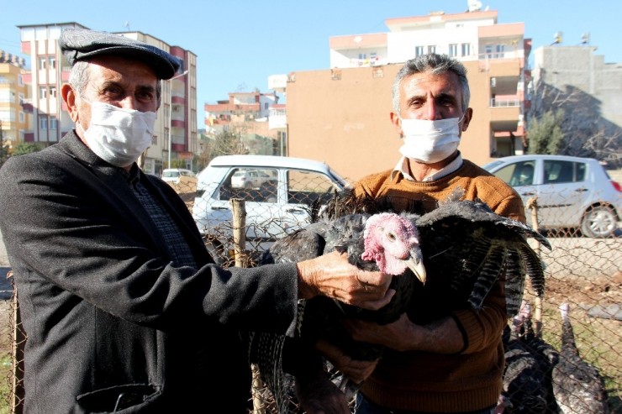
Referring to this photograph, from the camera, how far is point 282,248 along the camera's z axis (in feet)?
6.93

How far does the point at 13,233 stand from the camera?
150cm

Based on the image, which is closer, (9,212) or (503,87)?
(9,212)

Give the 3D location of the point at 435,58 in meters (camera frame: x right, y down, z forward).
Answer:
(0.54, -0.65, 2.26)

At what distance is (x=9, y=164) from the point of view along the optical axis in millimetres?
1551

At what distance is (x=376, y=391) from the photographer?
2.21 m

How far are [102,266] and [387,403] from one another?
1.31m

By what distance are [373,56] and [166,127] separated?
20924mm

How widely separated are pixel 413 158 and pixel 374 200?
0.28m

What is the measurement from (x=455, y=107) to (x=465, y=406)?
1.26 metres

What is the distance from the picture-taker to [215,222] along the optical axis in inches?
245

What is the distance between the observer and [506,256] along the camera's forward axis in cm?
200

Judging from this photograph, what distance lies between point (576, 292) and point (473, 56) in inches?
1363

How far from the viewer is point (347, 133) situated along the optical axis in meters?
28.5

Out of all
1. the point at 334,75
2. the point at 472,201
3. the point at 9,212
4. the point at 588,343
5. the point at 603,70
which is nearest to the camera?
the point at 9,212

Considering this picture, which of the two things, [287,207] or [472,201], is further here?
[287,207]

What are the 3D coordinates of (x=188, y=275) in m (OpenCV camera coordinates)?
(-0.35, 0.20, 1.50)

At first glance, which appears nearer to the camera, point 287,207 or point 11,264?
point 11,264

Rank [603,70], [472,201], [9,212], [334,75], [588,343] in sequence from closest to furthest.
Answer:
1. [9,212]
2. [472,201]
3. [588,343]
4. [334,75]
5. [603,70]

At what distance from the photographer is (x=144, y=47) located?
5.91ft

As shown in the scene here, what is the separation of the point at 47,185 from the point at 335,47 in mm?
50604

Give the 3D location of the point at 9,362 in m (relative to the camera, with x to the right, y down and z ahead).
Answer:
(-2.81, 1.45, 4.86)

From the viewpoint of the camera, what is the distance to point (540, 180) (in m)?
9.66
